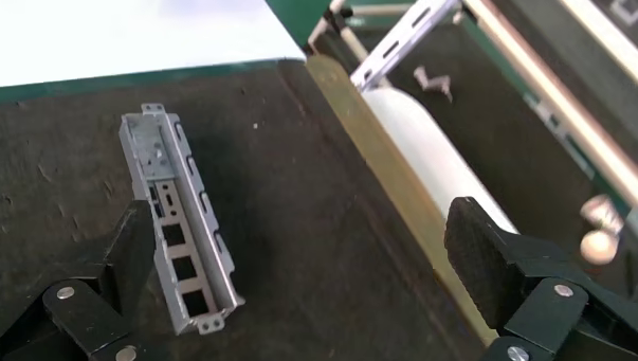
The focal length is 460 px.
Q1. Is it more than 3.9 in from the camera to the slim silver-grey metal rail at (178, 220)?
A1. Yes

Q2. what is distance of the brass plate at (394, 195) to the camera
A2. About 13.8 in from the camera.

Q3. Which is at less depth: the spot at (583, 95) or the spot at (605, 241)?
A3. I'd say the spot at (583, 95).

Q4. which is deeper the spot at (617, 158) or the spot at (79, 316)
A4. I think the spot at (617, 158).

